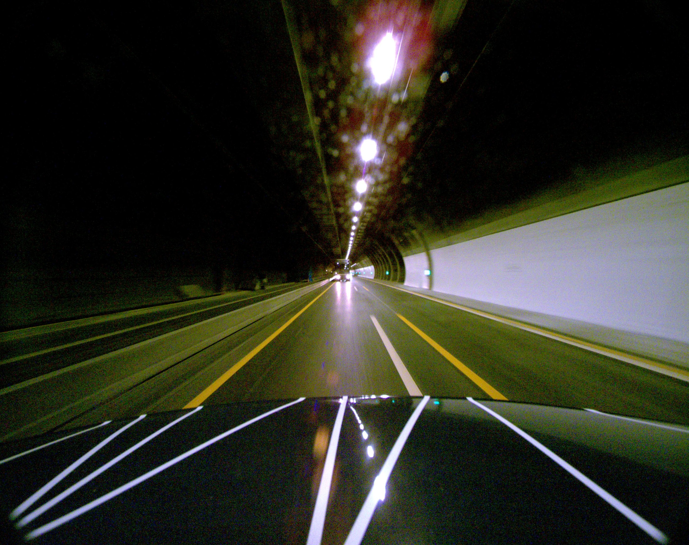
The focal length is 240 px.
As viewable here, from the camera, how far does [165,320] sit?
9141 millimetres

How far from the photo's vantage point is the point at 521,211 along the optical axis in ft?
26.5

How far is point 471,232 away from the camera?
11517mm

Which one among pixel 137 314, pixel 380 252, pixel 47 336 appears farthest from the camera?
pixel 380 252

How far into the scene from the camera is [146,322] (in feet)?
29.0

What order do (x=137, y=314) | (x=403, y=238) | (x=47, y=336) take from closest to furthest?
(x=47, y=336) < (x=137, y=314) < (x=403, y=238)

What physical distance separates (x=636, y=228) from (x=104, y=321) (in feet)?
52.0

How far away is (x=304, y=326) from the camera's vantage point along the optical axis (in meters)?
7.64

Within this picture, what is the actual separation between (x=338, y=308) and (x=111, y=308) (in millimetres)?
9807

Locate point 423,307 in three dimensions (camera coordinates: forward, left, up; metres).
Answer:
(11.02, -3.52, -1.47)

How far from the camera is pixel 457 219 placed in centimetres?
1204

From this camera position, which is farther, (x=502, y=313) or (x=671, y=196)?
(x=502, y=313)

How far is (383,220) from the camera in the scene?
2242 cm

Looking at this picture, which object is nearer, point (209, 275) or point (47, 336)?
point (47, 336)

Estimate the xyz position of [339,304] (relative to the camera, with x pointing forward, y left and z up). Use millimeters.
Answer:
(12423, 331, -1510)

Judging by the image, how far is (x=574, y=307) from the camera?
22.1 feet

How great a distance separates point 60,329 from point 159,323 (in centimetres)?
256

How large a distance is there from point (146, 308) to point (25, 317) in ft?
12.0

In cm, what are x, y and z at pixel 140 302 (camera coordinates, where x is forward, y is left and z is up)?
(1196, 1016, -134)

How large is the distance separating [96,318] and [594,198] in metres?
15.9

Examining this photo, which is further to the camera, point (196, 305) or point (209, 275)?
point (209, 275)

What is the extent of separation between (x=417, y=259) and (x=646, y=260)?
16442mm

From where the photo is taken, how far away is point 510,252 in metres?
9.39
